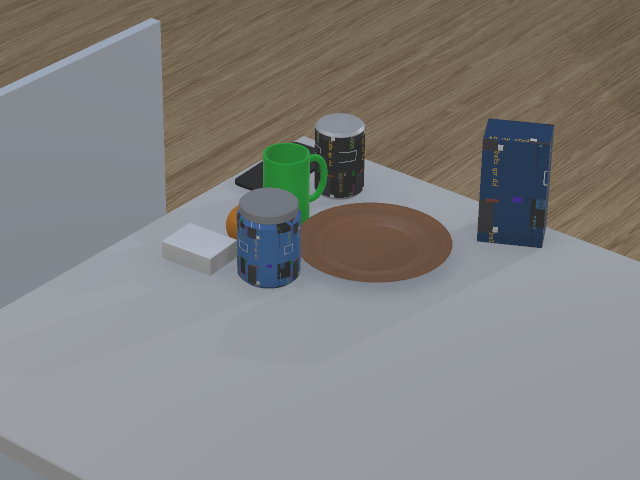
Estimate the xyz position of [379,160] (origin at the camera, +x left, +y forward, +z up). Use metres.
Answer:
(-0.133, 4.472, 0.178)

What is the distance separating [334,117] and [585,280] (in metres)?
0.46

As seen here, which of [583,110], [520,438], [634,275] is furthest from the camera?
[583,110]

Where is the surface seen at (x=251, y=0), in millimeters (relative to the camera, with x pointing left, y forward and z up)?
(179, 5232, 627)

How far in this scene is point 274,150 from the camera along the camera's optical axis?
2.87 metres

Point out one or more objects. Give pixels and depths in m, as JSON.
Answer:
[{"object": "jar", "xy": [268, 238], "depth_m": 2.698}, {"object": "box", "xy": [199, 249], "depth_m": 2.779}]

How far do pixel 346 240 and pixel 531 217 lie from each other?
0.27m

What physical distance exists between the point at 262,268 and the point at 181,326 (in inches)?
5.71

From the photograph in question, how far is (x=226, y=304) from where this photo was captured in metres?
2.71

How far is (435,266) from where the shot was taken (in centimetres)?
277.2

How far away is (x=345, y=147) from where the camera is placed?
114.83 inches

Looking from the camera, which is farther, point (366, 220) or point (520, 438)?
point (366, 220)

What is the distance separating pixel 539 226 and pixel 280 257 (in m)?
0.38

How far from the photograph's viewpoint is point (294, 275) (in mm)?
2749

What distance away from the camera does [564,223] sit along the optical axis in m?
4.24

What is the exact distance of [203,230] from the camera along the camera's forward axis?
111.19 inches

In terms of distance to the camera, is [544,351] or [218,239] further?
[218,239]

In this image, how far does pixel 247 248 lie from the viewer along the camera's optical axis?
2.72 meters
